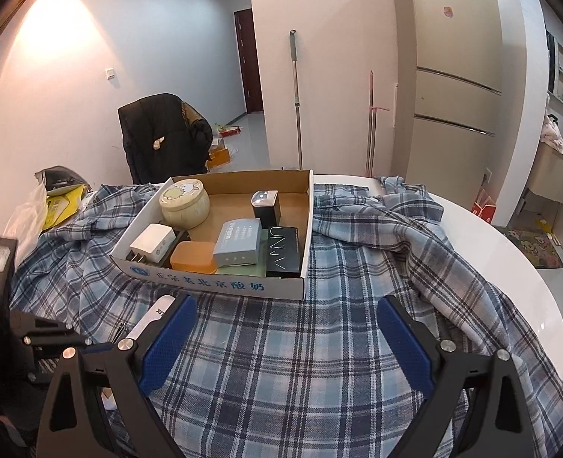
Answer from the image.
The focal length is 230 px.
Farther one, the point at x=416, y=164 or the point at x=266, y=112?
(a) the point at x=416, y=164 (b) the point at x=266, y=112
b

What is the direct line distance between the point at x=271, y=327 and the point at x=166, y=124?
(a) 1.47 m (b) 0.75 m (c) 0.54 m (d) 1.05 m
a

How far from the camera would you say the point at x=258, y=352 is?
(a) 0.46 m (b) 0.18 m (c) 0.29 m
b

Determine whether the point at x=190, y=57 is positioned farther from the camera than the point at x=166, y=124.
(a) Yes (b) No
a

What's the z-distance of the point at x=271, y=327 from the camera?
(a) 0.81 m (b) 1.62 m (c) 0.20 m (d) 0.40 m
c

